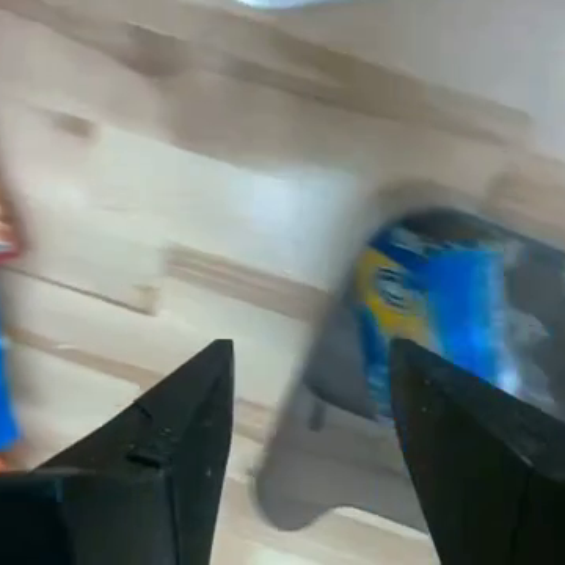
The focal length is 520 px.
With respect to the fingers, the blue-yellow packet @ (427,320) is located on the right.
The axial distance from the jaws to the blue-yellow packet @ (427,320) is 11 centimetres.
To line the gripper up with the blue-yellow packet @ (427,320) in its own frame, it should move 6 centimetres to the right and 4 centimetres down.
